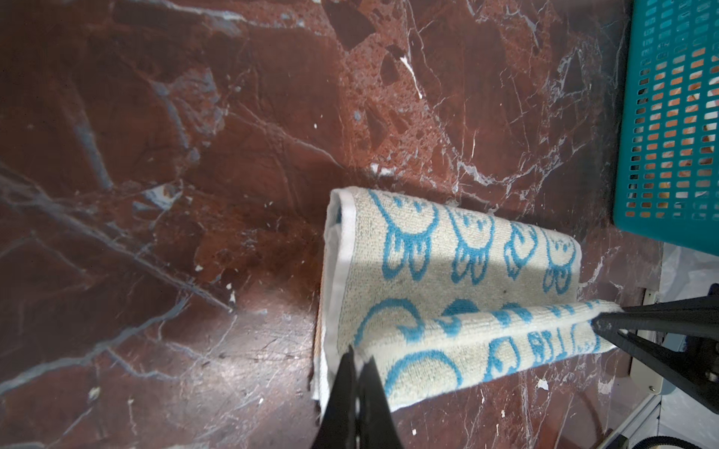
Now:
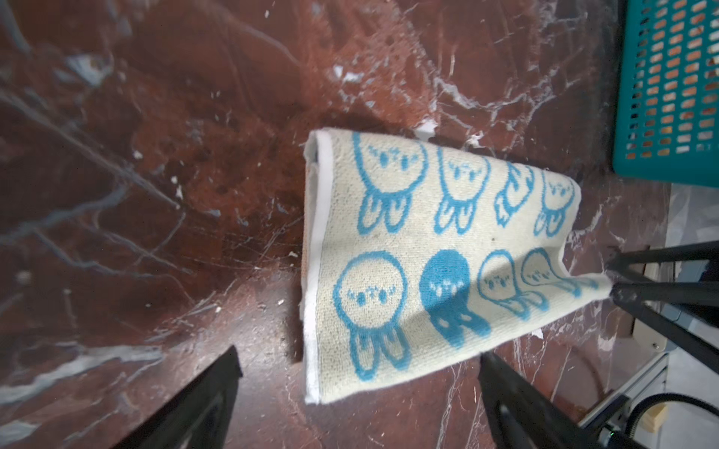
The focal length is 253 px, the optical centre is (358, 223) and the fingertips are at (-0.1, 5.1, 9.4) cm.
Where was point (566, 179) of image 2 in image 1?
[566, 236]
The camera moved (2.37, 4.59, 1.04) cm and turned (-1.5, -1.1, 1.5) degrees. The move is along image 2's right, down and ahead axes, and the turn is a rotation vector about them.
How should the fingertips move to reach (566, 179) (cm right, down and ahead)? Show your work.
In image 1: (566, 236)
Lens distortion: small, but non-square pixels can throw off triangulation
Estimated depth ≈ 22.8 cm
Right of the camera ≈ 18.8 cm
Down from the camera ≈ -3.7 cm
From the fingertips = (right, down, depth) - fingertips = (18.8, -3.7, 22.8) - (-0.1, 5.1, 9.4) = (18.9, -8.8, 13.4) cm
Would closing now pinch that exact spot? no
